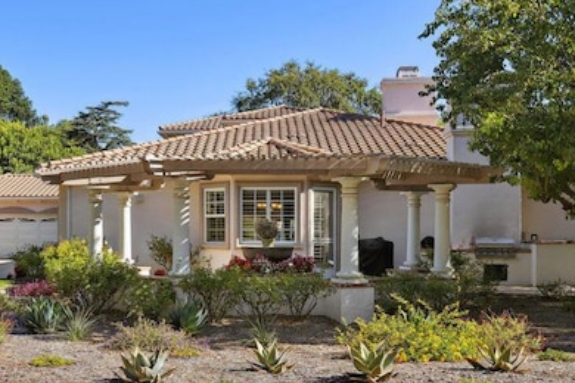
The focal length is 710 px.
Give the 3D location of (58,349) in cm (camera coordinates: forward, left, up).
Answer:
(972, 318, -220)

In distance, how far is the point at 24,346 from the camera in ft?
32.6

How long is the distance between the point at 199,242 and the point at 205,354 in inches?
373

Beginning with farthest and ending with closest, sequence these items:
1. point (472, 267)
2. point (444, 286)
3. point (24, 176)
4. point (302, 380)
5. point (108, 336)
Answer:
point (24, 176)
point (472, 267)
point (444, 286)
point (108, 336)
point (302, 380)

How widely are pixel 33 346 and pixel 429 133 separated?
1337 centimetres

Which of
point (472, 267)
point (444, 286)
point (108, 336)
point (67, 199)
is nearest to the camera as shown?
point (108, 336)

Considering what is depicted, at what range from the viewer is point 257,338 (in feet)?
32.1

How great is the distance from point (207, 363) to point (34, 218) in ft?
85.5

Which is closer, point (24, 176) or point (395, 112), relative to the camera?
point (395, 112)

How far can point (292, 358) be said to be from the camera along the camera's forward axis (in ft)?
29.8

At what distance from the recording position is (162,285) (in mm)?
13033

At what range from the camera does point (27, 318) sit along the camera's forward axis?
1146 centimetres

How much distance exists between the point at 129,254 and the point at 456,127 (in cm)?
848

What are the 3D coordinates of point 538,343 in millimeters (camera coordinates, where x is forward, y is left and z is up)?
(9106, -3255, -1976)

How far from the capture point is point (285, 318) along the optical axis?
12874mm

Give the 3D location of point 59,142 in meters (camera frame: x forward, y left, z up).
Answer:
(45.59, 14.56, 3.13)

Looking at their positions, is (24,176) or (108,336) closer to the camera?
(108,336)

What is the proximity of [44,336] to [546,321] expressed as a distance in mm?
8813

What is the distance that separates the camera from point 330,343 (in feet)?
34.4

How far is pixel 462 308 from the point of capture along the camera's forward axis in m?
13.8

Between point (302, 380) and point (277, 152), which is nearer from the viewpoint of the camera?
point (302, 380)

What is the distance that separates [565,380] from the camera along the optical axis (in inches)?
295

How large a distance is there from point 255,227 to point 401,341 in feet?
30.5
